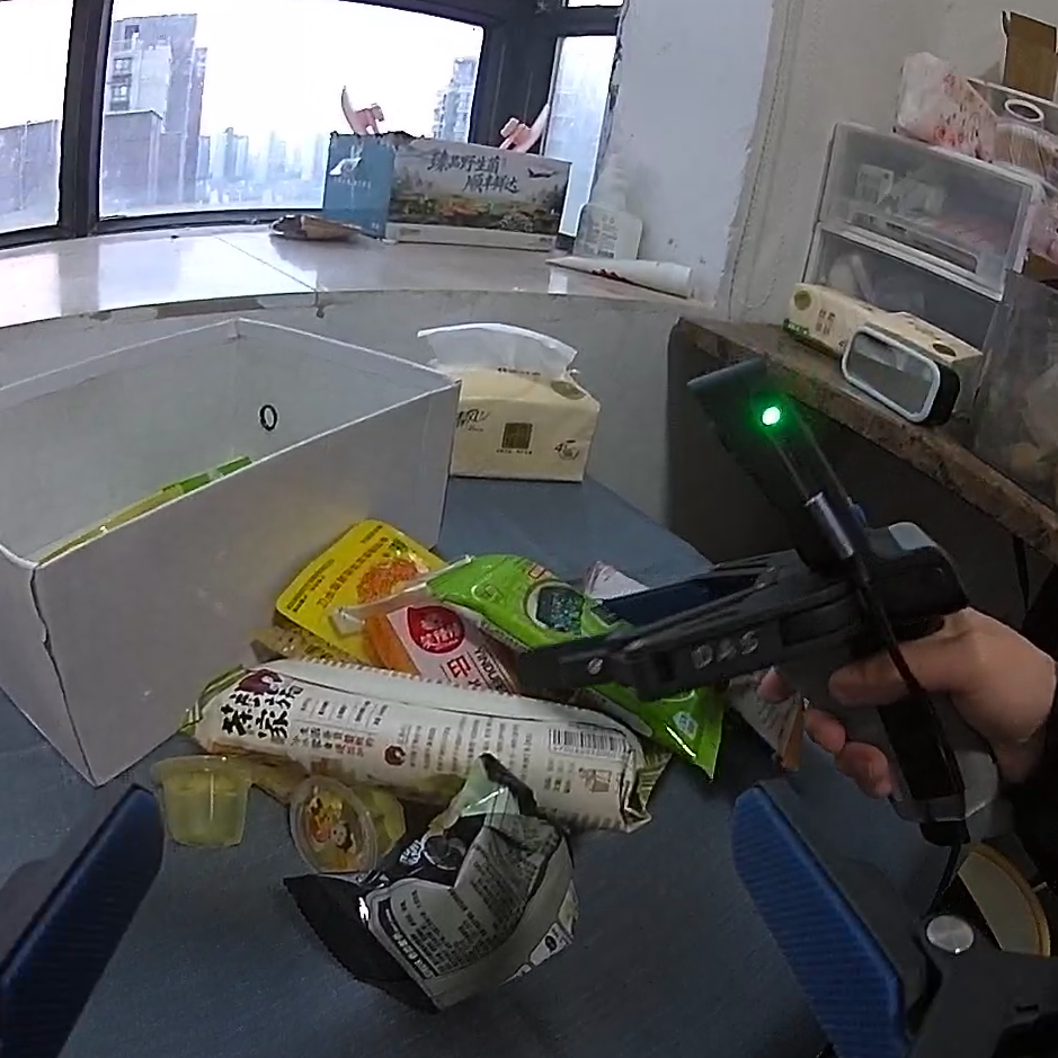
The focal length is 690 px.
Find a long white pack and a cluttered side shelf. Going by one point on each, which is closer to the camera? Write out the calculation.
Long white pack: at (418, 729), depth ≈ 24.4 cm
Cluttered side shelf: at (972, 437), depth ≈ 54.6 cm
Compare the depths: 24.4 < 54.6
Closer: long white pack
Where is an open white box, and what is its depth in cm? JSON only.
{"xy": [193, 527], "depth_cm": 26.8}
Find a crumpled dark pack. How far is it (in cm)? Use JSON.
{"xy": [464, 897], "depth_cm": 19.6}
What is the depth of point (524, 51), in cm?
96.0
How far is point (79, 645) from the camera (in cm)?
23.7
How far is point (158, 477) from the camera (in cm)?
47.4
